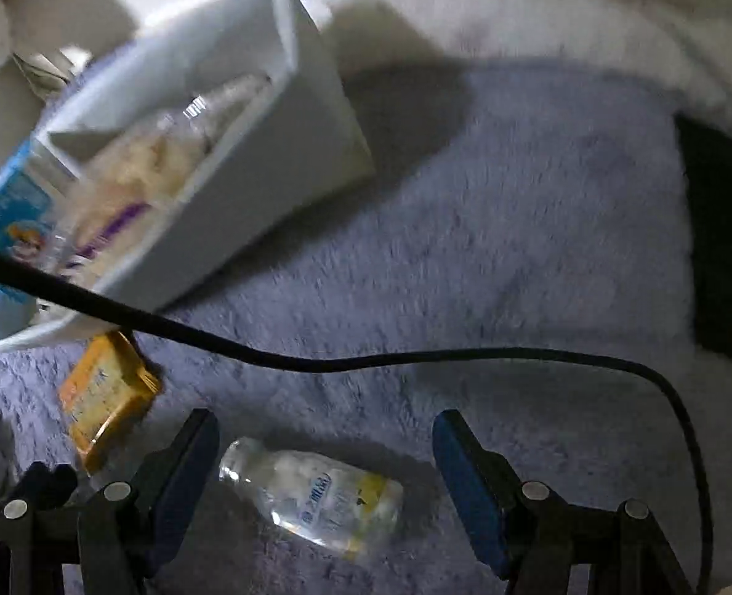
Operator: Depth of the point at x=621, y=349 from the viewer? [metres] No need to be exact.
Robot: approx. 0.15 m
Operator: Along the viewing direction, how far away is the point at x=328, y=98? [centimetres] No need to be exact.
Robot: approx. 16 cm
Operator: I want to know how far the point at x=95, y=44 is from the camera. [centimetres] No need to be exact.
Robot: approx. 45 cm
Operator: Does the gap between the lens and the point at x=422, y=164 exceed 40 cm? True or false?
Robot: false
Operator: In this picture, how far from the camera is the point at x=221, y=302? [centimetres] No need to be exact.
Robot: approx. 21 cm
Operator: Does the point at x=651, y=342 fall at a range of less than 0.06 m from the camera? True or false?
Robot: false
